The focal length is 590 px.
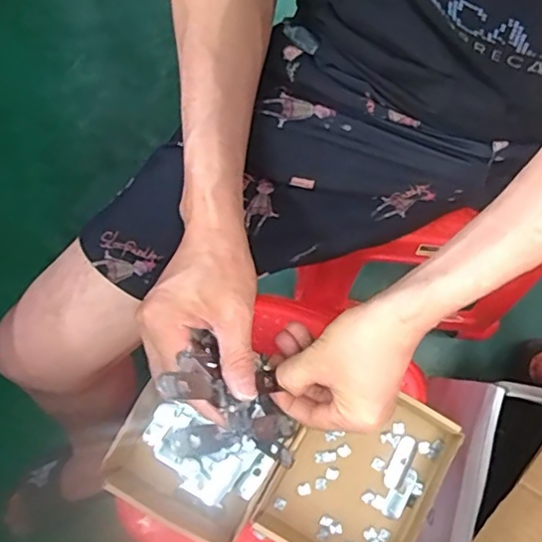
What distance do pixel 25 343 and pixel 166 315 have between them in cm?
20.9

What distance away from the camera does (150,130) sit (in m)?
1.15

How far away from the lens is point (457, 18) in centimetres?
34.0

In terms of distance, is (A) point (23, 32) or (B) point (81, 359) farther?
(A) point (23, 32)

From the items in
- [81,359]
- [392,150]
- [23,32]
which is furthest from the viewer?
[23,32]

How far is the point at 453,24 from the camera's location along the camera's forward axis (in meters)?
0.35

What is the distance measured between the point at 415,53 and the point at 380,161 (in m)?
0.11

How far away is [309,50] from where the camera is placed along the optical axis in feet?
1.57

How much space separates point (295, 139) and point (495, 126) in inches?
6.43

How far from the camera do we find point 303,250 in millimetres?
577

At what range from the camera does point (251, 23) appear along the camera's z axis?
0.44 meters

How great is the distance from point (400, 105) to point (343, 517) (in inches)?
15.09

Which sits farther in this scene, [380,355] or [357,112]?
[357,112]

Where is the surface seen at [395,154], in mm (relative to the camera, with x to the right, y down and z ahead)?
(108, -101, 499)

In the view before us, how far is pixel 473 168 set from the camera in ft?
1.58

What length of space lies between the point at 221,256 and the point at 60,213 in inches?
31.51

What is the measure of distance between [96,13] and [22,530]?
1.01 meters

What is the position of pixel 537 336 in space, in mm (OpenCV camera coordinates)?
(452, 111, 959)

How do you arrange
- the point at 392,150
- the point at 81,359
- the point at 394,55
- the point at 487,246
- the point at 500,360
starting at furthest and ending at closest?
the point at 500,360, the point at 81,359, the point at 392,150, the point at 394,55, the point at 487,246

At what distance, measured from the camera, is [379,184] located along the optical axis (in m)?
0.52

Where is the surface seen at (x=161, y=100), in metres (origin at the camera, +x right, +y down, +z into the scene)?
(-0.209, -0.329, 1.148)

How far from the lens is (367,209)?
55.5cm

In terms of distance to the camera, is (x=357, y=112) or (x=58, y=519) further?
(x=58, y=519)
